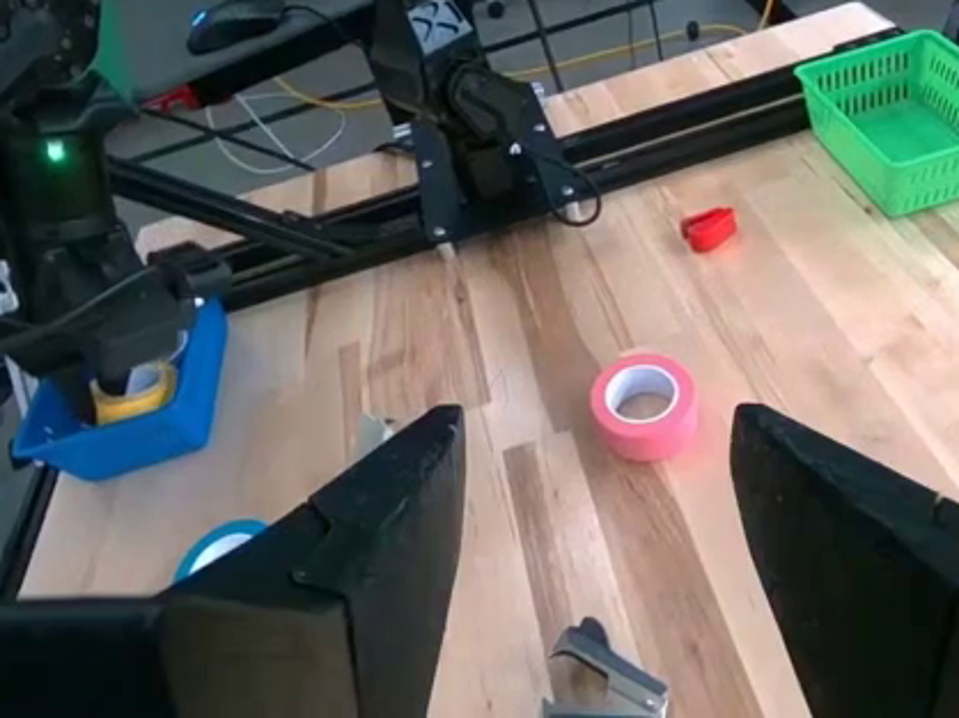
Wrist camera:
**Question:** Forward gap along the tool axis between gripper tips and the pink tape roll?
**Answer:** 26.8 cm in the pointing direction.

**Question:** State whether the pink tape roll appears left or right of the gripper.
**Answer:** Going by the photo, right.

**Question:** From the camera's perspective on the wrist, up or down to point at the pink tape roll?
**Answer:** Down, as the camera sees it.

